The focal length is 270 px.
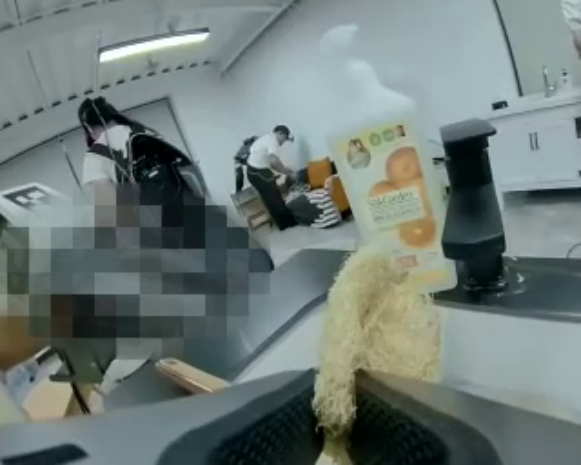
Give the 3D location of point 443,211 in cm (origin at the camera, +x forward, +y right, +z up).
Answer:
(24.7, 15.3, 2.2)

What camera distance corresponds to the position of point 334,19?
258.1 cm

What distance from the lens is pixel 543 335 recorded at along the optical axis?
18.6 centimetres

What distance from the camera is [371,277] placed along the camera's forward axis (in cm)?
12.0

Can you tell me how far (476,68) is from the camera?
183.4 centimetres

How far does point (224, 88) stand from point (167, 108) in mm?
937

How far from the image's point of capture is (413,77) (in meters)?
2.284

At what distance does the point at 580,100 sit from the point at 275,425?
2356 mm

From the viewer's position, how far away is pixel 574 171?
1290 mm

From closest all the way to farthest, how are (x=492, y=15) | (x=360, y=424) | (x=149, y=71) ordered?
(x=360, y=424)
(x=492, y=15)
(x=149, y=71)

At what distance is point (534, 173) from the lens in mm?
1535

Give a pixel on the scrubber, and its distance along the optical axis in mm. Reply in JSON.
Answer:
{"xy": [369, 311], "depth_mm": 114}

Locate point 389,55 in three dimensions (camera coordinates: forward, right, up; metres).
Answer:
(2.356, 0.928, 1.801)

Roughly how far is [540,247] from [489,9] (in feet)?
6.616

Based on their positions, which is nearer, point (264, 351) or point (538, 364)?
point (538, 364)

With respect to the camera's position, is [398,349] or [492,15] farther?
[492,15]

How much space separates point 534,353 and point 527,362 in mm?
14

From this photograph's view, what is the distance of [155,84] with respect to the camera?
350.1 centimetres
